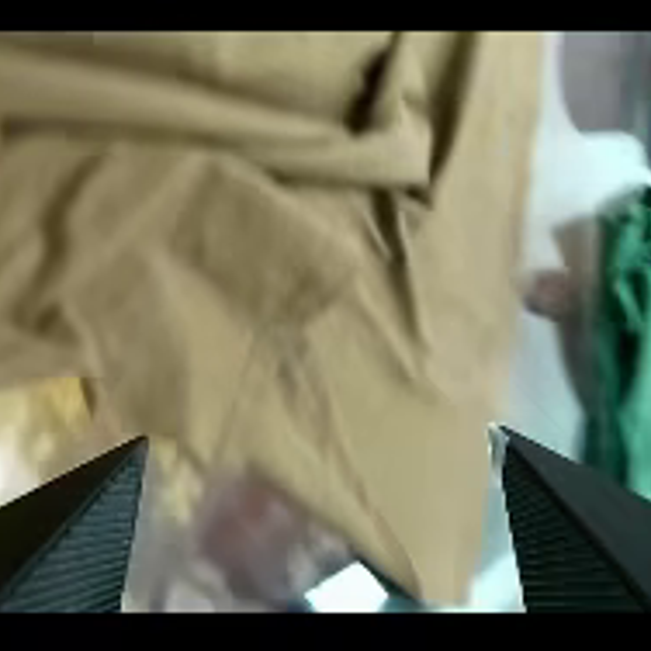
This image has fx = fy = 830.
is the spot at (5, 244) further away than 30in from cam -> No.
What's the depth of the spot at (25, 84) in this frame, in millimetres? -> 288mm.
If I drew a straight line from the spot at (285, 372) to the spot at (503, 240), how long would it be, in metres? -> 0.281m.
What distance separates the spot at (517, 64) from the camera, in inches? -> 24.5in.
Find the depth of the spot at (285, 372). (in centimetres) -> 43.4cm.
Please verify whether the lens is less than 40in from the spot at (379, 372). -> Yes.
